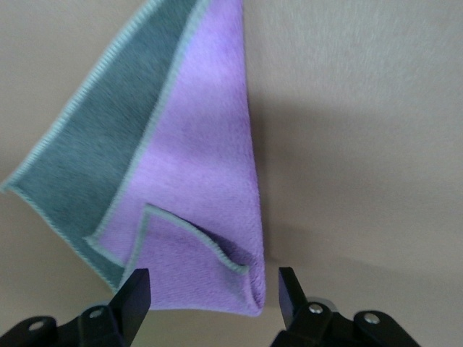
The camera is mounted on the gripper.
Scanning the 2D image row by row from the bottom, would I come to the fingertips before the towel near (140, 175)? yes
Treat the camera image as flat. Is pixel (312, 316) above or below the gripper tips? below
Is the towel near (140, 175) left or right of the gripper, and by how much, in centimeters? left by 5.5 centimeters
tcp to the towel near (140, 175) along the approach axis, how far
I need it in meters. roughly 0.042 meters
